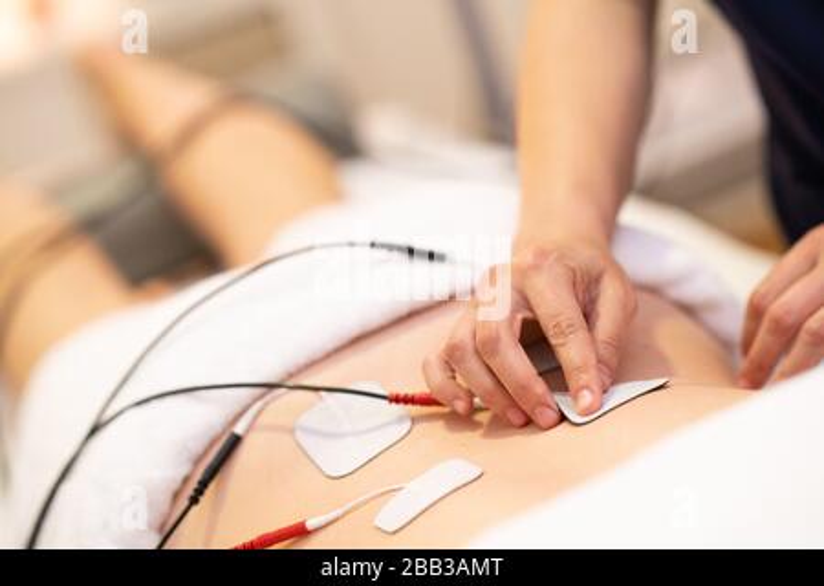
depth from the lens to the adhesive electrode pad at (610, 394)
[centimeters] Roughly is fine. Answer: Approx. 64 cm.
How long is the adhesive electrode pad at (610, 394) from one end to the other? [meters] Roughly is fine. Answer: Approx. 0.07 m.
